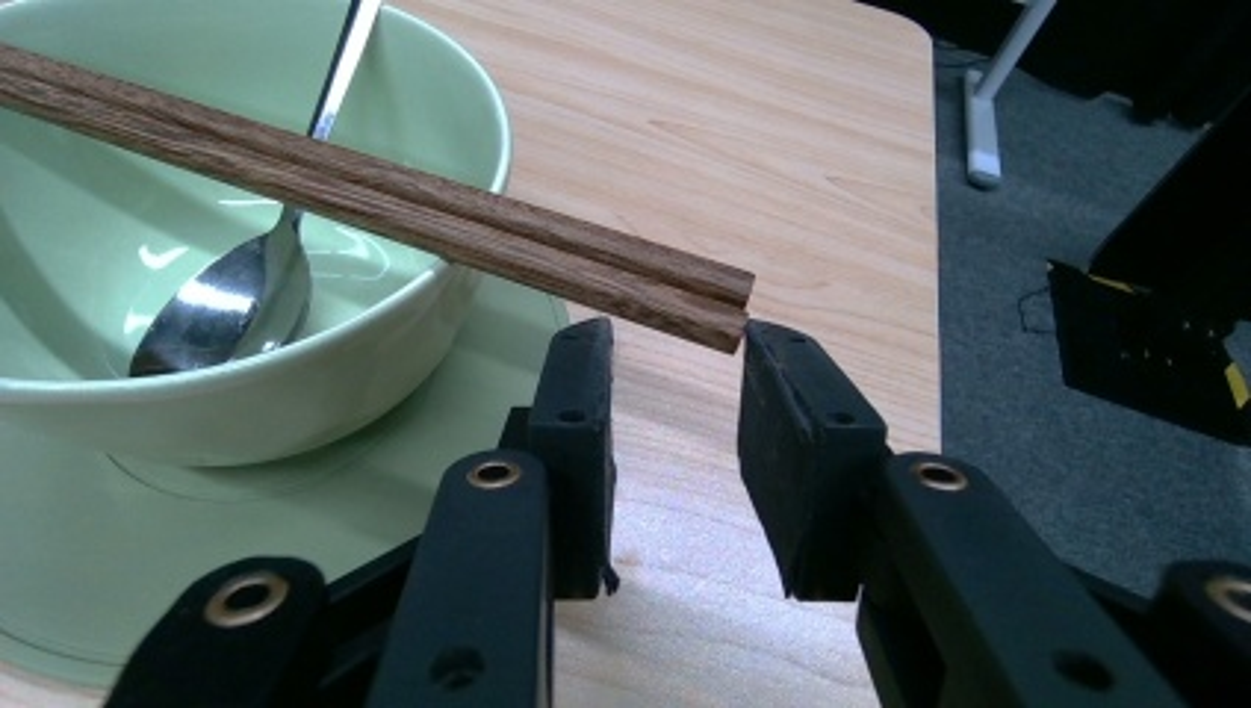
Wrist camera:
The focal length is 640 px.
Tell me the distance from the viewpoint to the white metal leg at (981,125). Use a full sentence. The depth of the white metal leg at (981,125) is 148.0 cm.
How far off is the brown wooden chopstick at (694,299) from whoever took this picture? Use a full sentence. From the lens, the brown wooden chopstick at (694,299) is about 10.5 cm away.
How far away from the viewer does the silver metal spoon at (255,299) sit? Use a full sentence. By my estimate, the silver metal spoon at (255,299) is 14.4 cm from the camera.
